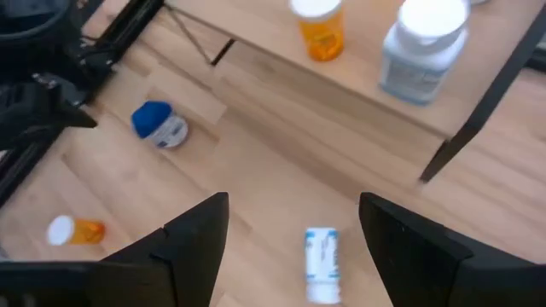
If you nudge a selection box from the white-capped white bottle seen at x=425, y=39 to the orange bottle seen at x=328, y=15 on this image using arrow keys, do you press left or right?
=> left
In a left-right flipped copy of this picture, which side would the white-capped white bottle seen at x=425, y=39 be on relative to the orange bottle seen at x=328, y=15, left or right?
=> left
